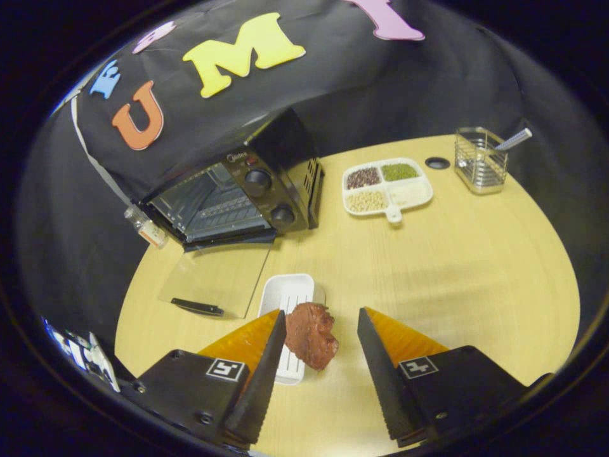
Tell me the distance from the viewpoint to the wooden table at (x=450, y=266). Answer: Around 20.7 centimetres.
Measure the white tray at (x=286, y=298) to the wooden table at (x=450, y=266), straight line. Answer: About 22.1 centimetres.
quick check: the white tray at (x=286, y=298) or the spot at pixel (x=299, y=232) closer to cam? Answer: Looks like the white tray at (x=286, y=298).
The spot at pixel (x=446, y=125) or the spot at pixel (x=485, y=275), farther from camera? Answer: Probably the spot at pixel (x=446, y=125).
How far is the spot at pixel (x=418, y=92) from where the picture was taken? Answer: Approximately 38.1 centimetres.
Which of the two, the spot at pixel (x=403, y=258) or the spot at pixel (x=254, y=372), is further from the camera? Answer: It's the spot at pixel (x=403, y=258).
